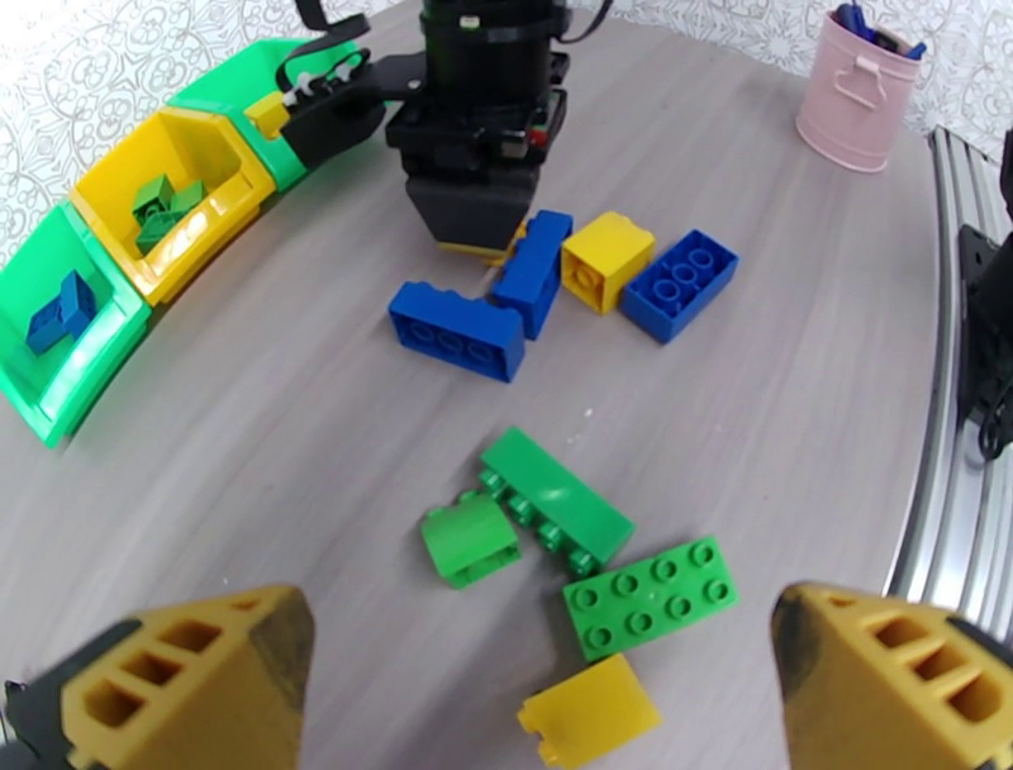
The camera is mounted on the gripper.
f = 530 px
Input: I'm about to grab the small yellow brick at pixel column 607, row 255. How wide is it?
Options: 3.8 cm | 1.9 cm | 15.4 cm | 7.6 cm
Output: 3.8 cm
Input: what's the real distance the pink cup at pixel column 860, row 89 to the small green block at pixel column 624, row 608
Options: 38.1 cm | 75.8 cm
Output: 38.1 cm
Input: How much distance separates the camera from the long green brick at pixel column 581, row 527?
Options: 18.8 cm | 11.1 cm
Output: 18.8 cm
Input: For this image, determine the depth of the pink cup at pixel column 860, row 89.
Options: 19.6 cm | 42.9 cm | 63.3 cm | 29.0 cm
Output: 29.0 cm
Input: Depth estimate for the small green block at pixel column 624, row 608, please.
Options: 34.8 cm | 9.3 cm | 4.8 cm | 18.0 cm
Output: 18.0 cm
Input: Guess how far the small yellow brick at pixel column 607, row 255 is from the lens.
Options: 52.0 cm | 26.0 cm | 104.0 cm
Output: 26.0 cm
